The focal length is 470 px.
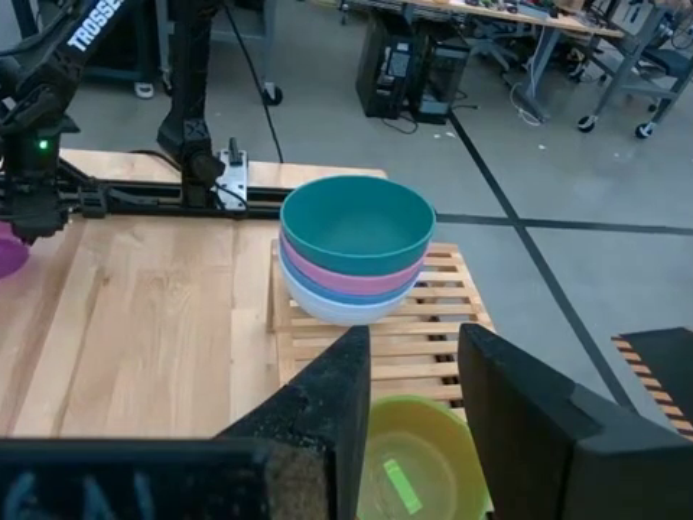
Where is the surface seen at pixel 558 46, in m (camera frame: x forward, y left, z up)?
(4.019, -1.861, 1.871)

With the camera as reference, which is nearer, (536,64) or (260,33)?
(260,33)

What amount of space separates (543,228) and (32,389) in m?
2.406

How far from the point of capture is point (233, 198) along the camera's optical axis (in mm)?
854

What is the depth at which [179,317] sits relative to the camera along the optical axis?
26.99 inches

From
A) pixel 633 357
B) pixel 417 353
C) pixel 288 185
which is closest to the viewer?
pixel 417 353

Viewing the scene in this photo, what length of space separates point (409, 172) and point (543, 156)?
106.2cm

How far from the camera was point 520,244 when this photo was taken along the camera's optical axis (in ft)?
7.664

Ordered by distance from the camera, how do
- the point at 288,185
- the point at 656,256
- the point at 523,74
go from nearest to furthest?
the point at 288,185 < the point at 656,256 < the point at 523,74

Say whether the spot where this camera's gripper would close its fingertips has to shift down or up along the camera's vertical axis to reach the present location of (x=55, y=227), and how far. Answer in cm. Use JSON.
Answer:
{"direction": "up", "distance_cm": 6.1}

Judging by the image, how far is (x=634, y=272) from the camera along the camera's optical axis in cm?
233.1

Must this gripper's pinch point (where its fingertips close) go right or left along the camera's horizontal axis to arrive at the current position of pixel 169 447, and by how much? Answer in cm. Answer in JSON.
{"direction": "left", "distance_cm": 2.9}

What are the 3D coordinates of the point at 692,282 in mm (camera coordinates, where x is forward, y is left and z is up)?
(2343, -1804, -117)

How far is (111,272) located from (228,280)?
173 mm

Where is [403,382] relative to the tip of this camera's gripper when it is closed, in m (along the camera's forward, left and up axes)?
(0.370, -0.044, -0.106)

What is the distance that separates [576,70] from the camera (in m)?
4.092

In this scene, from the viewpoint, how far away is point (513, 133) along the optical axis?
3219mm

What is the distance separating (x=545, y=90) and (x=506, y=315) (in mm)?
2721

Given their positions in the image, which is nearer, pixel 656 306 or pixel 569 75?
pixel 656 306

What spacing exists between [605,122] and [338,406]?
4.277m

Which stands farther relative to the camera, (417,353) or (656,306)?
(656,306)

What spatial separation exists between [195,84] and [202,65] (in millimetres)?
29

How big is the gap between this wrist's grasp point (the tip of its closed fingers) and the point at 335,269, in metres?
0.305

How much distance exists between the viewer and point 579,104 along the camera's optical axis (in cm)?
379.9

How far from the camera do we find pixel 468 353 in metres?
0.095

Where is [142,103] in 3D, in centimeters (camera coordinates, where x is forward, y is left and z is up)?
(265.5, 113.8, 87.4)

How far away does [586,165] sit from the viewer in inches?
120.96
